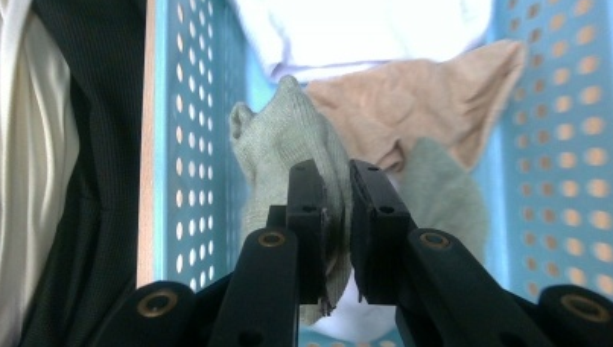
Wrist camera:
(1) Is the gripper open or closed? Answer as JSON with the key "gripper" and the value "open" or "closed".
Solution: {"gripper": "closed"}
(2) How far apart are the sage-green knitted sock at column 283, row 143 and the point at column 355, row 11 in real space, point to point in centimetres?
Solution: 14.5 centimetres
(3) Could you estimate how far the point at column 125, row 63 is from the camera in centimetres?
Solution: 24.5 centimetres
(4) Is the point at column 231, row 318 farther from the camera than the sage-green knitted sock at column 283, row 143, or is it the other way around?
Solution: The sage-green knitted sock at column 283, row 143
(5) Camera distance of the point at column 92, row 312 in centimetres?
Solution: 25.1 centimetres
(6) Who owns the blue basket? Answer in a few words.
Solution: Can't tell from the photo.
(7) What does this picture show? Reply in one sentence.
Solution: A black robotic gripper is over a light blue perforated basket with green, tan and white fabric items in it, with black and cream fabric off to the left.
